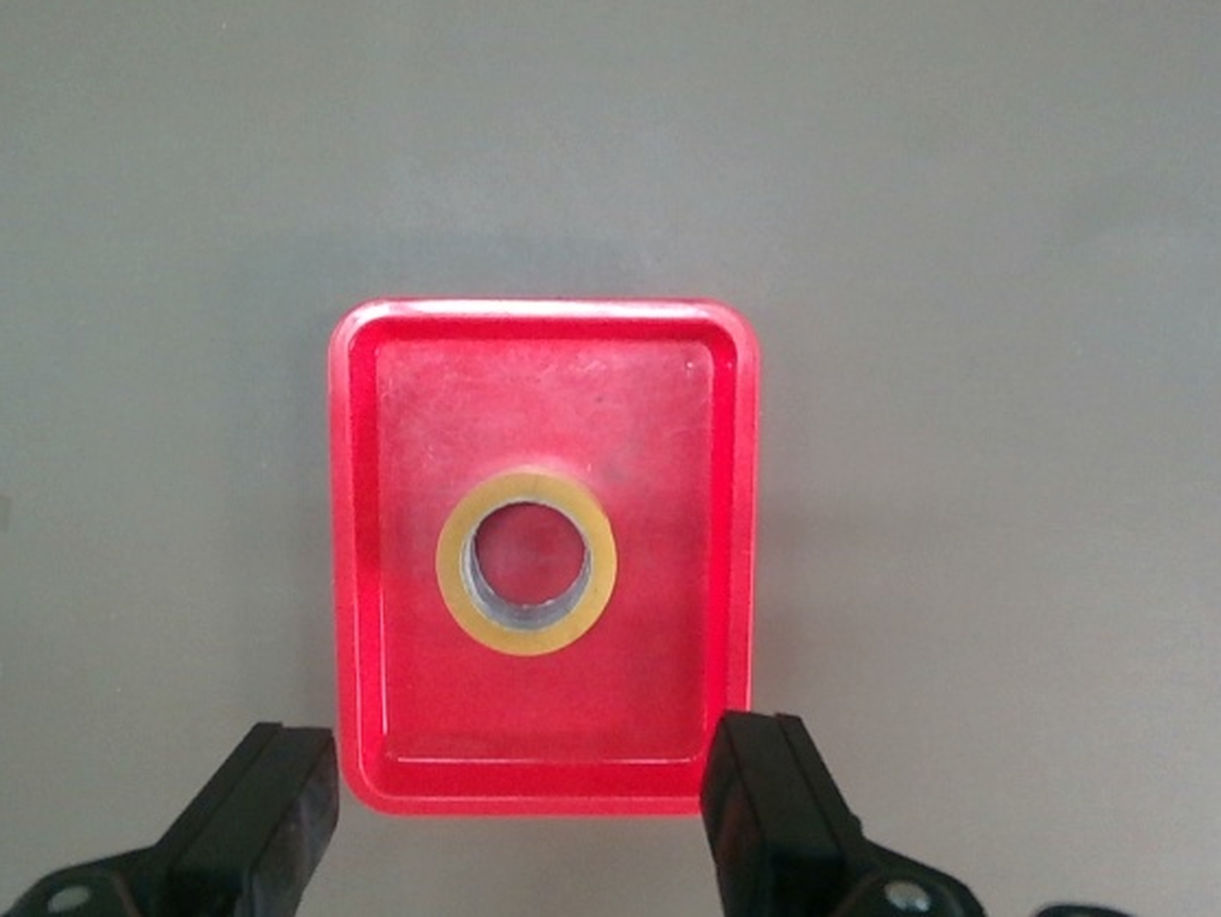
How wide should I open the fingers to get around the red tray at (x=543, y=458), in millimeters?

263 mm

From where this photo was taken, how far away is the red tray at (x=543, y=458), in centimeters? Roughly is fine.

55 cm

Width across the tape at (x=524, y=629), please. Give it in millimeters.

112 mm

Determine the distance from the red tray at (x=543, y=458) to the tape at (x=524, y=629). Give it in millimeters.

111 mm

